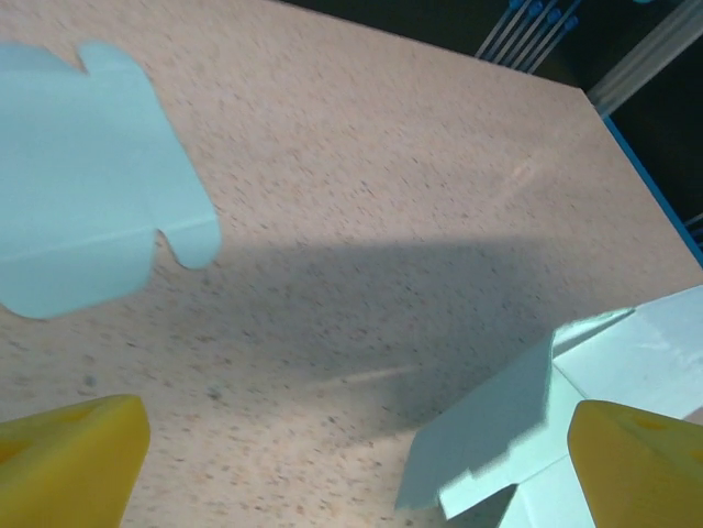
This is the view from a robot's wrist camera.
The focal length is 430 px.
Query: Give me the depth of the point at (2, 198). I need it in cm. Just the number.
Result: 24.7
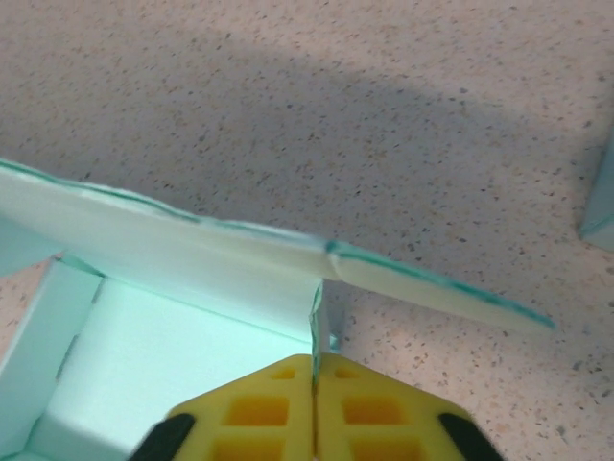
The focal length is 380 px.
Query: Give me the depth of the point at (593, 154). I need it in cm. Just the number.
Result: 20.9
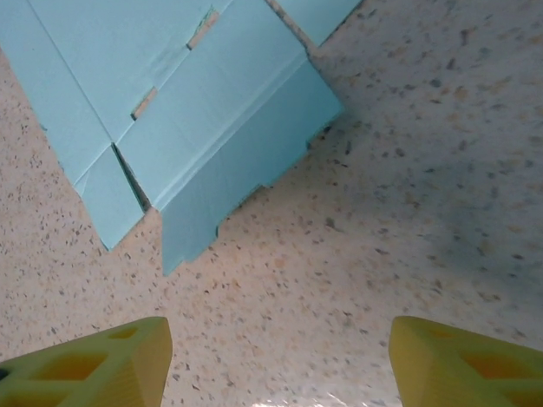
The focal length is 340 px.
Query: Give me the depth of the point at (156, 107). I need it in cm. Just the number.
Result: 16.4
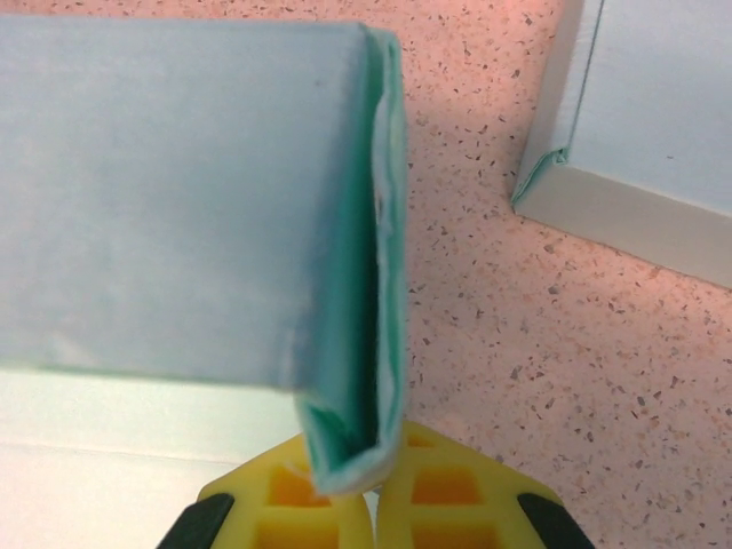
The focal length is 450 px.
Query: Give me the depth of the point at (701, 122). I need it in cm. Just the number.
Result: 15.0
